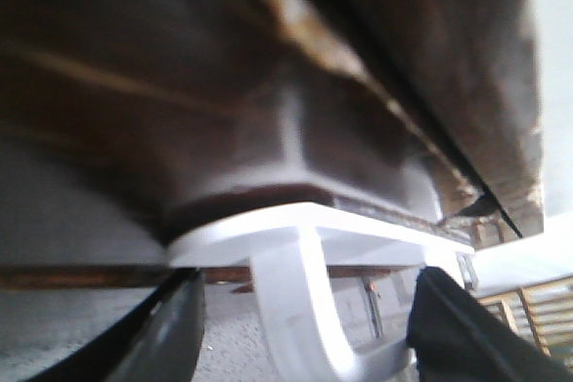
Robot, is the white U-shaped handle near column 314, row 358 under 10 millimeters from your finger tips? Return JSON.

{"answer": false}

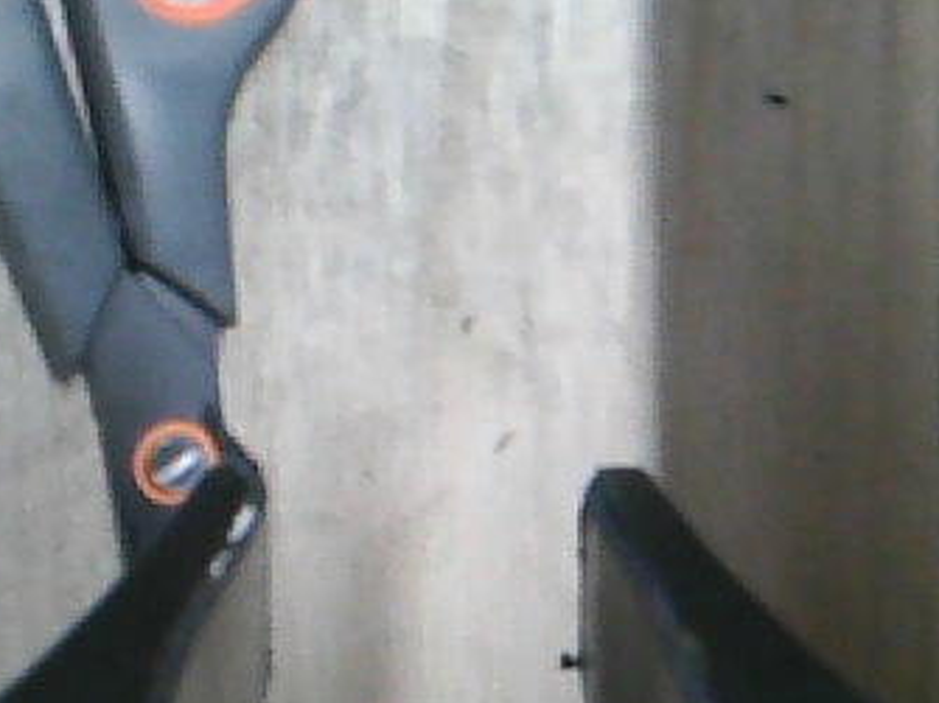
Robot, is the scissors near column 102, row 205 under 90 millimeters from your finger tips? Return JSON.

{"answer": true}

